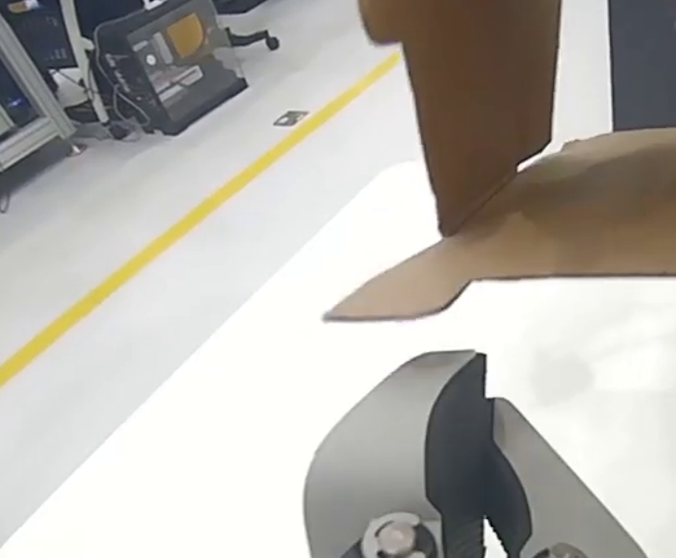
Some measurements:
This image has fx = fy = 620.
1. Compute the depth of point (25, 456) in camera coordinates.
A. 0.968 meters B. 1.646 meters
B
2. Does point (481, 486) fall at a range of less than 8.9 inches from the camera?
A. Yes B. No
A
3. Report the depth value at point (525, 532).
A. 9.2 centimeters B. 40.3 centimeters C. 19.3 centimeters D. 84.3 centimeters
A
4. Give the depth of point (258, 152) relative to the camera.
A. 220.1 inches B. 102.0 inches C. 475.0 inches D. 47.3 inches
B
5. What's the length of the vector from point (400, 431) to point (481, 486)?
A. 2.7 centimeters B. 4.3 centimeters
A
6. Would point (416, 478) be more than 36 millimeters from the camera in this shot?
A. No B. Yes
B
